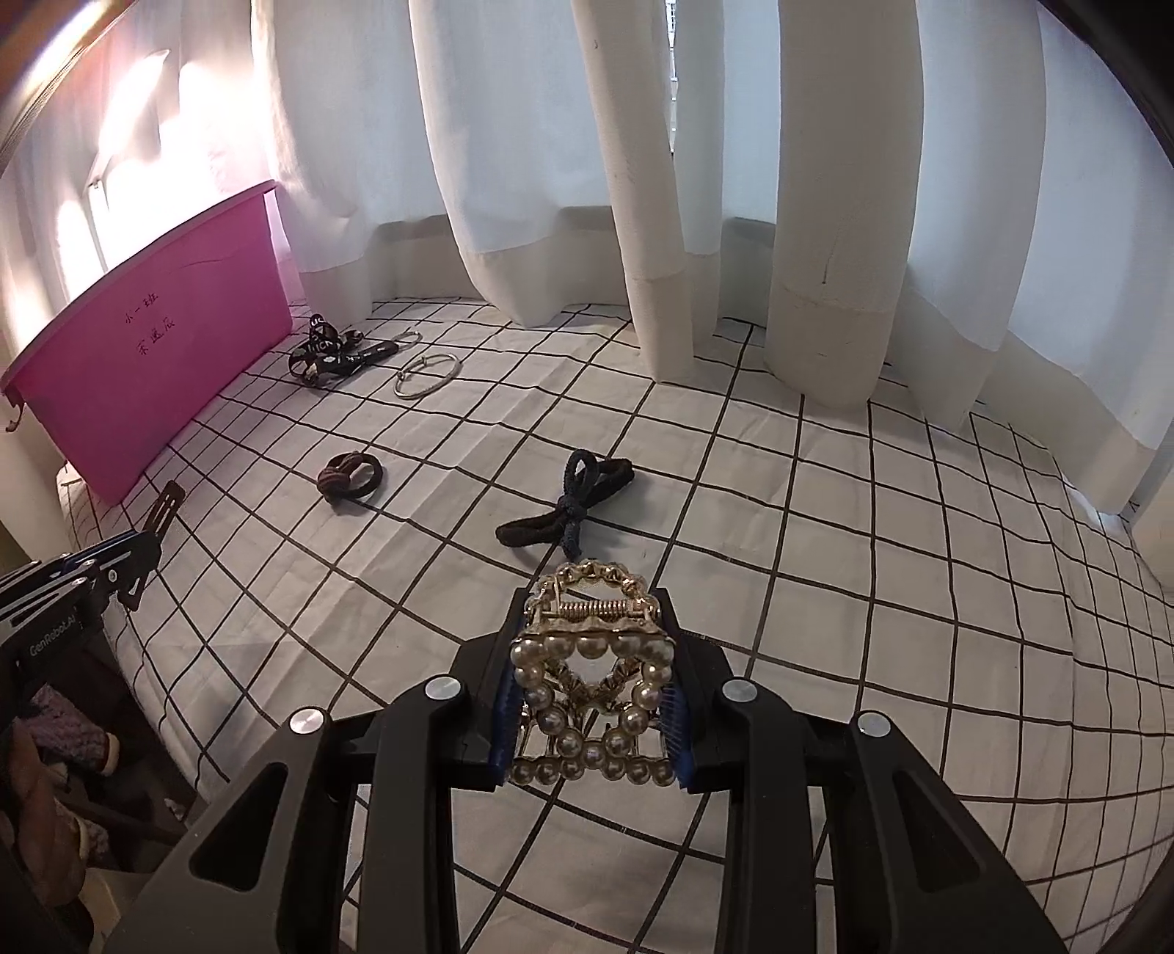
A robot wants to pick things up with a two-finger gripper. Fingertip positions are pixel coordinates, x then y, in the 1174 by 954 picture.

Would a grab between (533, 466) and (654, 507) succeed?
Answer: Yes

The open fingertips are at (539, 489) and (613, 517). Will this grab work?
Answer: Yes

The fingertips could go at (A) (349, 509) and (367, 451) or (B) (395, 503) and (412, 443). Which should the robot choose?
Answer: A

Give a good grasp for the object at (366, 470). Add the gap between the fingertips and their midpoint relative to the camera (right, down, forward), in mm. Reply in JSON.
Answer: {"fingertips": [[327, 522], [373, 443]], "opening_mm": 62, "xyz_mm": [-133, -12, 229]}

